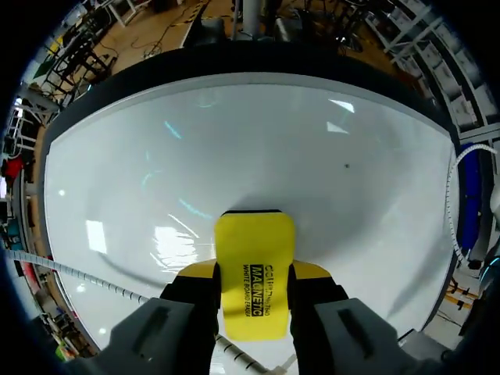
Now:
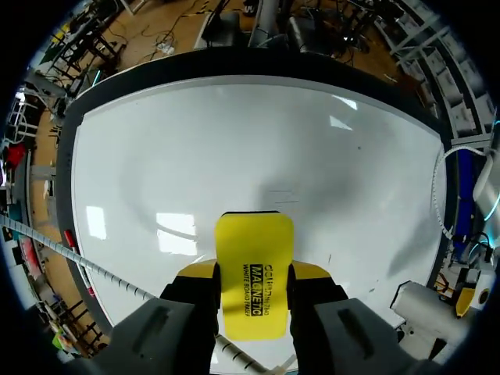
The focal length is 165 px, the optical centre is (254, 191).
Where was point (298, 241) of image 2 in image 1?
hidden
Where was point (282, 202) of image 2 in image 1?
hidden
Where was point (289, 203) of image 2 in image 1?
hidden
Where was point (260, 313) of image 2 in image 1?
moved
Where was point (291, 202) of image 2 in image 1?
hidden
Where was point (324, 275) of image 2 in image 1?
on the gripper
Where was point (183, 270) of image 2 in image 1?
on the gripper
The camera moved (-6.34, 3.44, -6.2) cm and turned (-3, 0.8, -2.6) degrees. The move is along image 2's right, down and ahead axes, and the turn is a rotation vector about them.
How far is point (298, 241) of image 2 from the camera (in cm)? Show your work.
Match in image 1: hidden, so can't triangulate
Estimated depth ~ 18.9 cm
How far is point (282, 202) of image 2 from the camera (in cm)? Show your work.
Match in image 1: hidden, so can't triangulate
Estimated depth ~ 18.6 cm
